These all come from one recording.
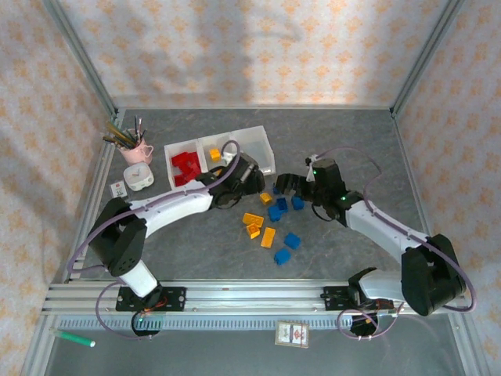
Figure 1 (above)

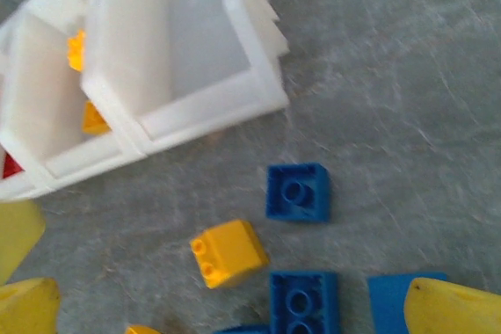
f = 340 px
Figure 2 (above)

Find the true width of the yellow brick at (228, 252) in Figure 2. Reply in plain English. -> The true width of the yellow brick at (228, 252) in Figure 2 is 44 mm.
